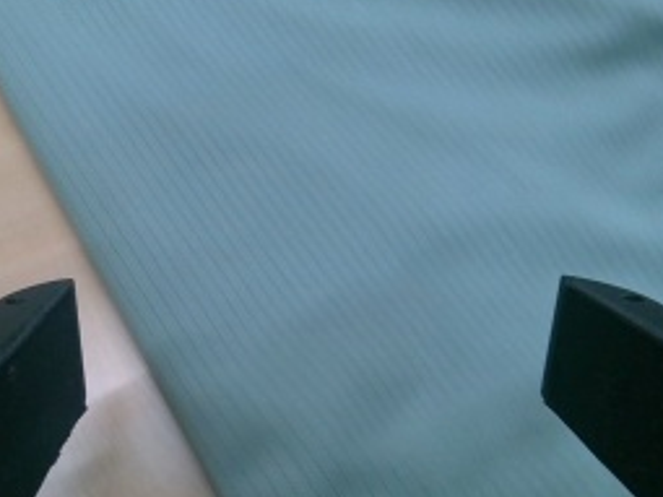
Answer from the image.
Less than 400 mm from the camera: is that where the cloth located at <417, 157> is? Yes.
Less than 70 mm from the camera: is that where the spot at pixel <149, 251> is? No.
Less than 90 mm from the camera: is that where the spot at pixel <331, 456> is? No.
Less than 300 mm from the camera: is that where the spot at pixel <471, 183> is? Yes.
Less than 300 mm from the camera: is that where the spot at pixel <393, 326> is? Yes.
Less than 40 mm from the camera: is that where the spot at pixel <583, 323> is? No.
